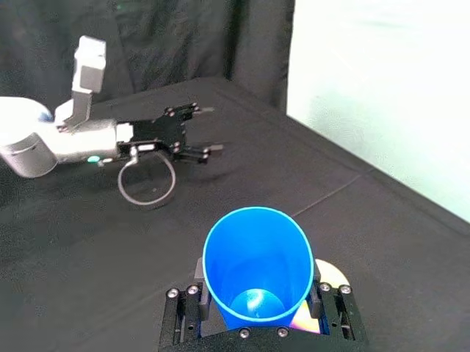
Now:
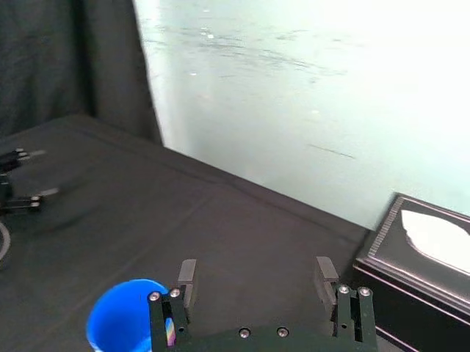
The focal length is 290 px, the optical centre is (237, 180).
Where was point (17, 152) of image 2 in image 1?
[193, 106]
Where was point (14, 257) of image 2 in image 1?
[174, 195]
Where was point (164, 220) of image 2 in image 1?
[303, 196]
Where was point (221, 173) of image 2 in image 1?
[360, 162]
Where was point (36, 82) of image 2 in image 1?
[192, 42]
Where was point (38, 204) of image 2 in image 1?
[207, 156]
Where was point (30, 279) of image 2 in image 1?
[188, 218]
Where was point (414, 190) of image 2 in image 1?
out of view
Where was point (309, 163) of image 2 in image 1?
[448, 170]
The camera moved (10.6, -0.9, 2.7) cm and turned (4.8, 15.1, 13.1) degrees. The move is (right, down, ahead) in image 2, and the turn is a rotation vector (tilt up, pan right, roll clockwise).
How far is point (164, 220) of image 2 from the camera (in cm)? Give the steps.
Same point in image 1: (303, 196)
Lens distortion: small
Without the rotation = (303, 196) rotated by (-4.8, -15.1, -13.1) degrees = (231, 213)
Disparity in x = 231 − 164 = 67 px
Pixels from centre = 231 − 237 = -6 px
Depth = (focal length × move right − pixels from centre × move ahead) ÷ disparity = (290 × 10.6 − (-6) × 2.7) ÷ 67 = (3074 − (-16.2)) ÷ 67 = 3090.2 ÷ 67 = 46.1 cm
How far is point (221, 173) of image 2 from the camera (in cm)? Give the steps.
Same point in image 1: (360, 162)
Lens distortion: small
Without the rotation = (360, 162) rotated by (-4.8, -15.1, -13.1) degrees = (273, 170)
Disparity in x = 273 − 221 = 52 px
Pixels from centre = 273 − 237 = 36 px
Depth = (focal length × move right − pixels from centre × move ahead) ÷ disparity = (290 × 10.6 − 36 × 2.7) ÷ 52 = (3074 − 97.2) ÷ 52 = 2976.8 ÷ 52 = 57.2 cm
